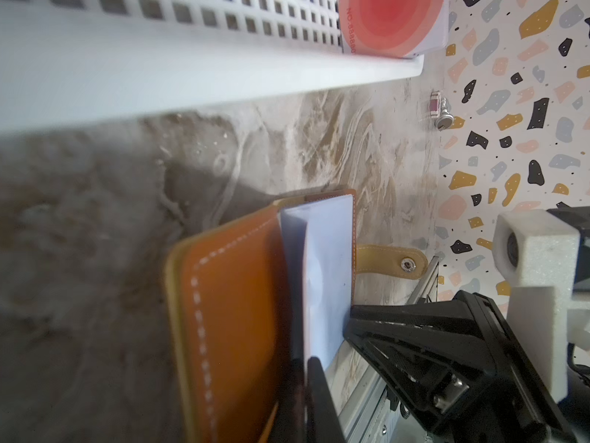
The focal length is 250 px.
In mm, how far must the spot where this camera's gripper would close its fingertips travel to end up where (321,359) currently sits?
50

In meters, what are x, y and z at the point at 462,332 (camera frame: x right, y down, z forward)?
(0.111, 0.069, 0.157)

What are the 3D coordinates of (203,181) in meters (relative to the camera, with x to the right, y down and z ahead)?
(-0.032, -0.013, 0.088)

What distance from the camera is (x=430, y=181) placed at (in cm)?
45.3

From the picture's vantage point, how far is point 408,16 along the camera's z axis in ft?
0.452

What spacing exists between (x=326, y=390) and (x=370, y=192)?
0.548 feet

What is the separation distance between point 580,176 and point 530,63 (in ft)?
0.747

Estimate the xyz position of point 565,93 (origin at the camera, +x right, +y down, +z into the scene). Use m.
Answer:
(0.514, -0.227, 0.462)

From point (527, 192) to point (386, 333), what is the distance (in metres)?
0.577

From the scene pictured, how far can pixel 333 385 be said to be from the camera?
0.177m

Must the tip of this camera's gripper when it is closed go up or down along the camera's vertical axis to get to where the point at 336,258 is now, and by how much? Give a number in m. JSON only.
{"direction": "up", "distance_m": 0.034}

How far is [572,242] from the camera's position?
3.98 inches

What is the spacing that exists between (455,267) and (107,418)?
27.87 inches

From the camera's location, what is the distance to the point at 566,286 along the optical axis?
0.353 ft

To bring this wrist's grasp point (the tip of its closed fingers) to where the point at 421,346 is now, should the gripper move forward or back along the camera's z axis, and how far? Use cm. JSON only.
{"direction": "forward", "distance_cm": 5.1}

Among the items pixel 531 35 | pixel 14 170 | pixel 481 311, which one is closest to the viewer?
pixel 14 170

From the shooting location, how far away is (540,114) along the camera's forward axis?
1.589ft

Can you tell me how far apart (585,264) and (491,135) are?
560 mm

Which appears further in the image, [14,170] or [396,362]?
[396,362]

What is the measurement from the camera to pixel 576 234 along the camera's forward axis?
10.0cm

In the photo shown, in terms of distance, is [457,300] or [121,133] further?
[457,300]

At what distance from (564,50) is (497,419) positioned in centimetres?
64.9

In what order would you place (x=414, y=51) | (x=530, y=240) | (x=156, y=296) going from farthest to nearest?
1. (x=414, y=51)
2. (x=530, y=240)
3. (x=156, y=296)

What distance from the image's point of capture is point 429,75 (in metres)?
0.387

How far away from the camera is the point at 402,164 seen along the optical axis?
290 millimetres

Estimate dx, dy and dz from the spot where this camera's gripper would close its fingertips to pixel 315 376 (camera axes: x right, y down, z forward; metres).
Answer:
(0.003, -0.007, -0.012)

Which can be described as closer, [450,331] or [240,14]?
[240,14]
